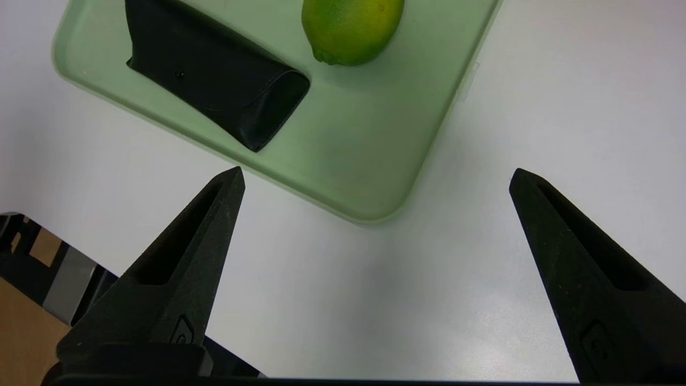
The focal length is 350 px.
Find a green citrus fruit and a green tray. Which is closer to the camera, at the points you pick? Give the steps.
Green citrus fruit: at (351, 26), depth ≈ 21.7 cm
Green tray: at (346, 151), depth ≈ 26.8 cm
Compare the depths: 21.7 < 26.8
Closer: green citrus fruit
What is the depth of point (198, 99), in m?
0.270
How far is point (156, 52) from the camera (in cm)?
27.9
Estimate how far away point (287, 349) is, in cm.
26.9
